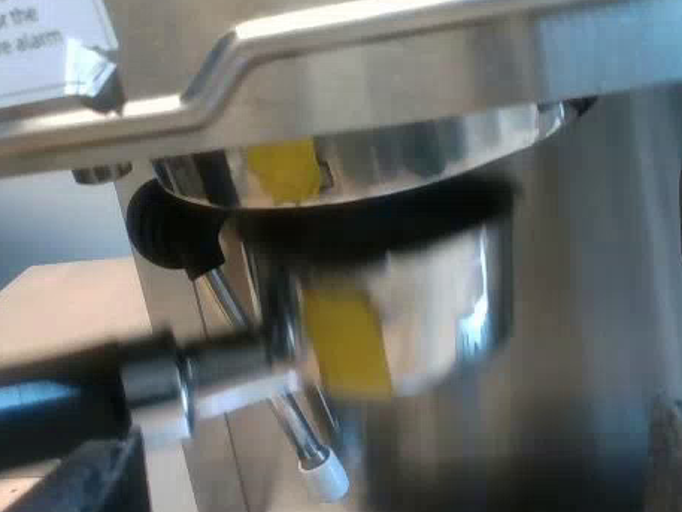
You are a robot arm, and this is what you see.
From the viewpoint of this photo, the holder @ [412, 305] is 8.1 inches away.
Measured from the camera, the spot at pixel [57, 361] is 8.5 inches away.
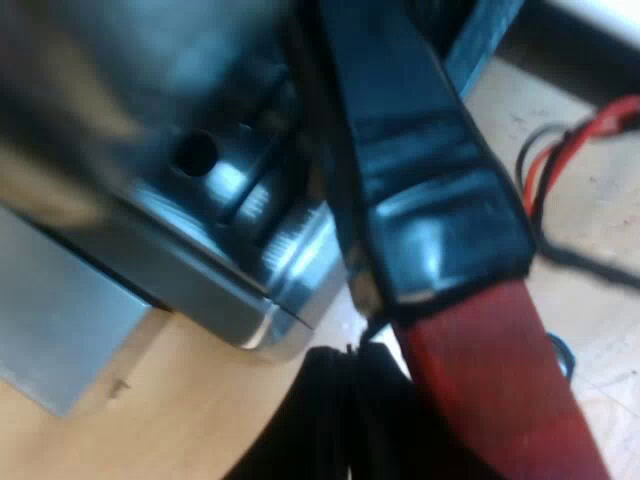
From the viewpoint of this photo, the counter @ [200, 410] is 10.7 inches away.
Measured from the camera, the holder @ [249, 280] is 8.7 inches away.
